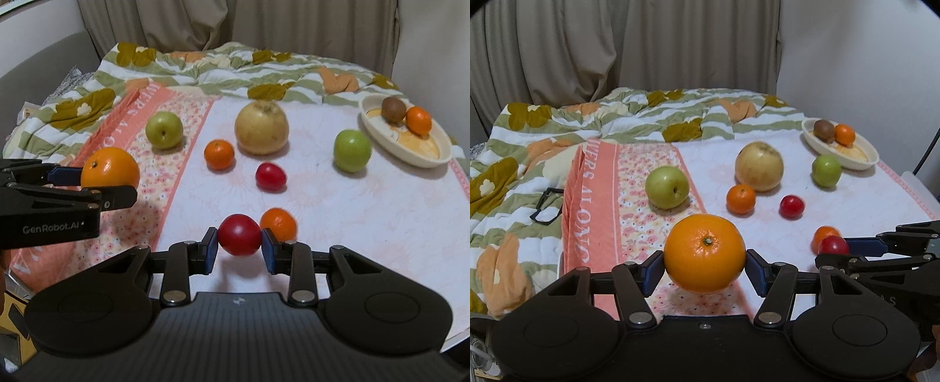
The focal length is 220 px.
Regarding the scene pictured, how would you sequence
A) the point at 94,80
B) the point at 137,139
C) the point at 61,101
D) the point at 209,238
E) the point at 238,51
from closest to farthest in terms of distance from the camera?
the point at 209,238 → the point at 137,139 → the point at 61,101 → the point at 94,80 → the point at 238,51

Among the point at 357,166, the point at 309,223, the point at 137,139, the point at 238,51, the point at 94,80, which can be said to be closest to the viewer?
the point at 309,223

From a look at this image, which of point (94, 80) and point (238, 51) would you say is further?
point (238, 51)

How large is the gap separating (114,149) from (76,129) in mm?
797

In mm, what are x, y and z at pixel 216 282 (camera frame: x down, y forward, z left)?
(89, 178, 19)

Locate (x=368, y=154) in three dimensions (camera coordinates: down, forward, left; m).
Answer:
(-0.031, 0.228, -0.157)

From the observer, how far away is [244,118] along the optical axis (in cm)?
25.7

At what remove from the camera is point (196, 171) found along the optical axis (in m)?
0.27

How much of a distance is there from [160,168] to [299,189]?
0.18 meters

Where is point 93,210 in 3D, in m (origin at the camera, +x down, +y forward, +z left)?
(0.016, 0.099, 0.078)

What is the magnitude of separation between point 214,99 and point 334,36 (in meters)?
1.24

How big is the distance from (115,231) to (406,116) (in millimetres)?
492

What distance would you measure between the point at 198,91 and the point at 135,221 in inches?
25.09

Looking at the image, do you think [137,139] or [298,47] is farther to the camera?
[298,47]

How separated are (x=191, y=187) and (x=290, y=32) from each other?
1370 mm

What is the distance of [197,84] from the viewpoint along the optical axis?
889 millimetres

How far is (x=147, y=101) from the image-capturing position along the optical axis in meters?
0.41

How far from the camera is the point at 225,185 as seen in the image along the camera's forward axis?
0.25 metres

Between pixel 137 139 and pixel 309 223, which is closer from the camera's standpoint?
pixel 309 223

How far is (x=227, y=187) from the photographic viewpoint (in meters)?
0.25

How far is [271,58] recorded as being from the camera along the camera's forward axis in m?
1.06

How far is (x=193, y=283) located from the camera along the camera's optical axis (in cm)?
17.7

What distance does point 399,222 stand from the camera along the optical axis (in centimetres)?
20.1
